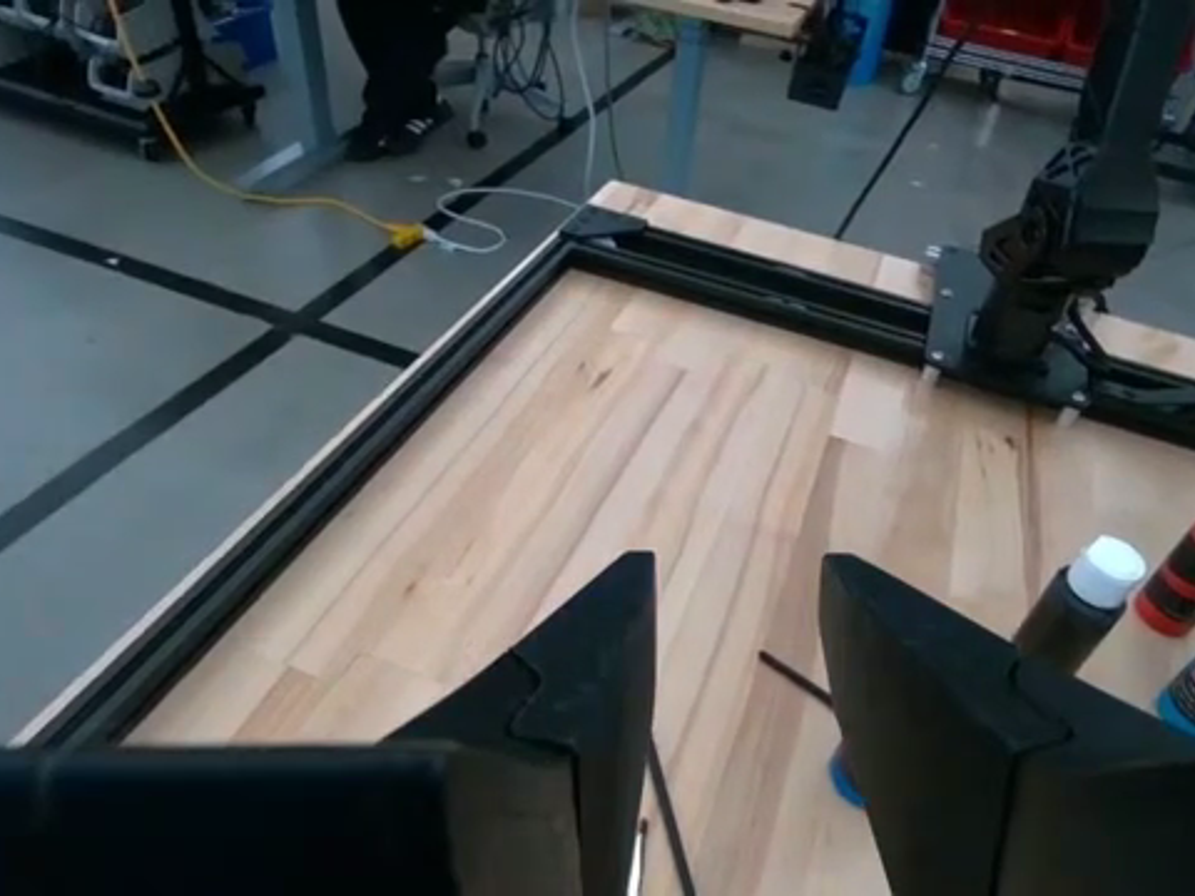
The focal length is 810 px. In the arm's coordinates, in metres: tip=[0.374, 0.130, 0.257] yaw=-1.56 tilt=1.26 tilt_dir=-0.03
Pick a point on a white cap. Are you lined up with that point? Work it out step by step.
White cap: pixel (1106, 571)
Where the gripper would land if lowered straight down: below the picture
Error right in the picture ≈ 0.208 m
Error up in the picture ≈ 0.180 m
Picture right, in the arm's axes = (cos(yaw), sin(yaw)) = (cos(-1.56), sin(-1.56)) = (0.011, -1.000)
Picture up, in the arm's axes = (-sin(yaw), cos(yaw)) = (1.000, 0.011)
Move = error right × picture right + error up × picture up = 0.208 × (0.011, -1.000) + 0.180 × (1.000, 0.011) = (0.182, -0.206) m
New position = tip + move = (0.374, 0.130) + (0.182, -0.206) = (0.556, -0.076) m
Distance to move = √(0.182² + (-0.206)²) = 0.275 m
Lined up (within 0.02 m)? 0.275 ≥ 0.02, so no
